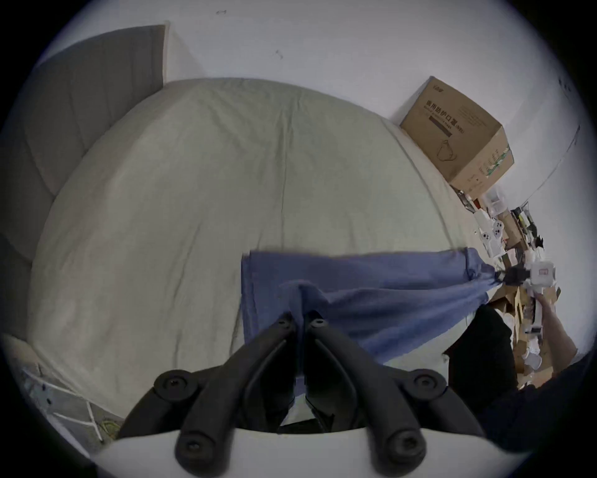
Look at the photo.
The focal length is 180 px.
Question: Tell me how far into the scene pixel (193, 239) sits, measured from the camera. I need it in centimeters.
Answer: 19.6

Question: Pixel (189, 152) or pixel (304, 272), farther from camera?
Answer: pixel (189, 152)

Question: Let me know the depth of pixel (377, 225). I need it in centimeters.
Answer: 30.4

